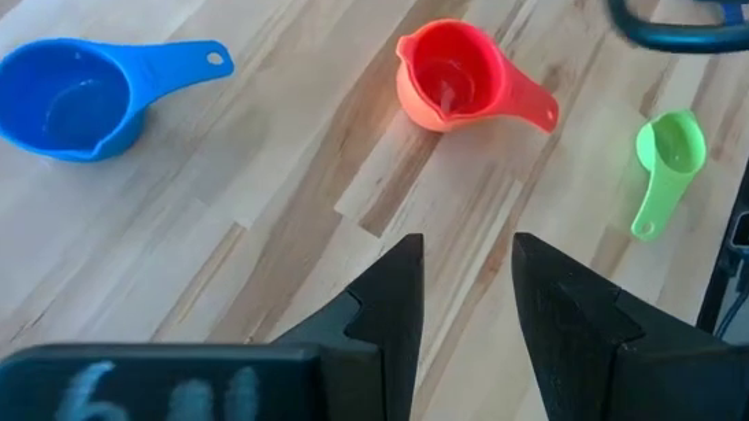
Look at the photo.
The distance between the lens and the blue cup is 0.31 metres.
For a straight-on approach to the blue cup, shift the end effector 0.26 metres left and 0.01 metres up.
